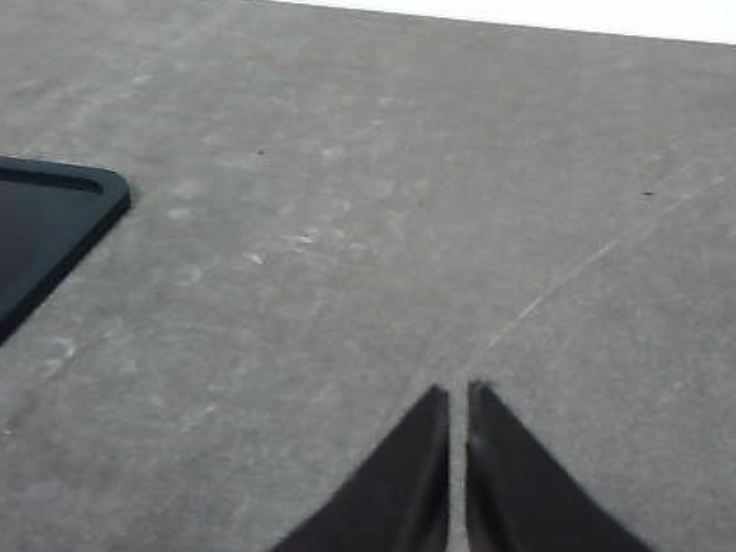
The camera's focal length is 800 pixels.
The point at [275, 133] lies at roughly 0.50 metres from the camera.
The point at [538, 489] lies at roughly 0.09 metres from the camera.
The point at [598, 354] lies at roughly 0.33 metres from the camera.
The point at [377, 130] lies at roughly 0.51 metres from the camera.
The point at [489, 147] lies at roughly 0.49 metres from the camera.
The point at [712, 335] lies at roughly 0.34 metres from the camera.
